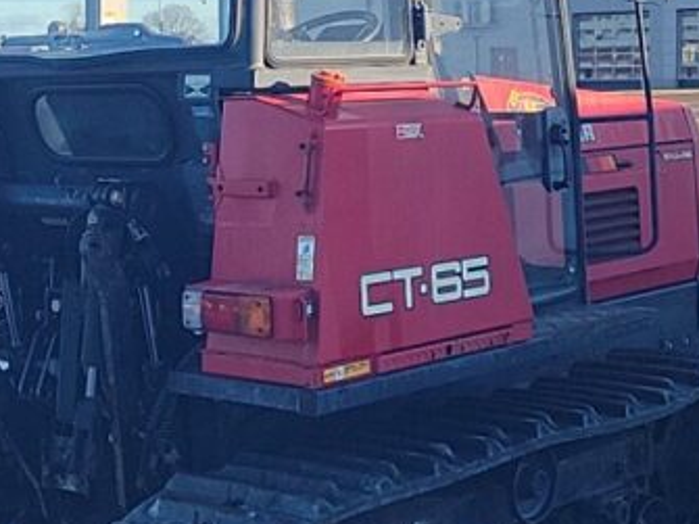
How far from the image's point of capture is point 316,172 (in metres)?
4.67

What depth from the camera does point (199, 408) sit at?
530cm

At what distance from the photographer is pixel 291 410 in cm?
471

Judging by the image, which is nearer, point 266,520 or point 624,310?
point 266,520

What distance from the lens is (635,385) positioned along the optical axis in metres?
6.16

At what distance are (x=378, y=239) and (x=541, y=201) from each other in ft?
4.20

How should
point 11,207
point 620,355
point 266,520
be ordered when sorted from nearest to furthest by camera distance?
point 266,520 → point 11,207 → point 620,355

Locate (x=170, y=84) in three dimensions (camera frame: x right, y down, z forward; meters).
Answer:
(-0.54, -0.53, 5.10)

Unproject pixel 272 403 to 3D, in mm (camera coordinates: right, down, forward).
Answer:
(-213, 391, 4714)

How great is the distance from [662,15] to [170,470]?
55.9m

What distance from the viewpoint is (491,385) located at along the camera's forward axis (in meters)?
5.82

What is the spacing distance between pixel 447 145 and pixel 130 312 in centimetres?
107

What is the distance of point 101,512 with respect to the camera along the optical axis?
5651mm

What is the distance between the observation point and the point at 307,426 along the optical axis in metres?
5.48

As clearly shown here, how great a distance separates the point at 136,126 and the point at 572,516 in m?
2.08

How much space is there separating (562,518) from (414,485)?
1.25m

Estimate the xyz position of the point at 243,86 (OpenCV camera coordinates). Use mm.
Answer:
(-305, -504, 4895)

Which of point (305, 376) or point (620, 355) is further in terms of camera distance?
point (620, 355)

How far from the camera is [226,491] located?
15.7 feet

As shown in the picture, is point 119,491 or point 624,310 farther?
point 624,310

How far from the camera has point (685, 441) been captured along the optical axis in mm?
6697

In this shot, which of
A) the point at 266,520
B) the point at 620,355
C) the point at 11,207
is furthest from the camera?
the point at 620,355

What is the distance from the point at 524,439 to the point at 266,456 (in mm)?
857
